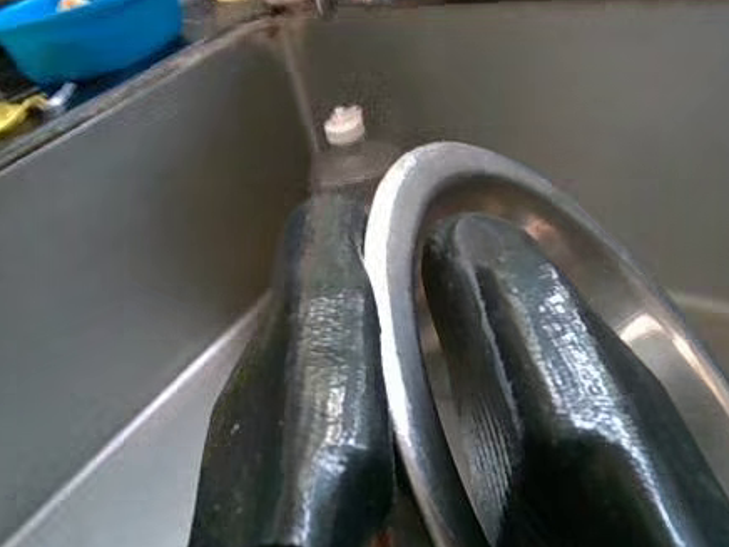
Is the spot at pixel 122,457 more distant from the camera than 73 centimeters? no
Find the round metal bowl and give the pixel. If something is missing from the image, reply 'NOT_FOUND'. 642,305
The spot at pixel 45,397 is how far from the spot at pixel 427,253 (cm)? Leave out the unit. 42.3
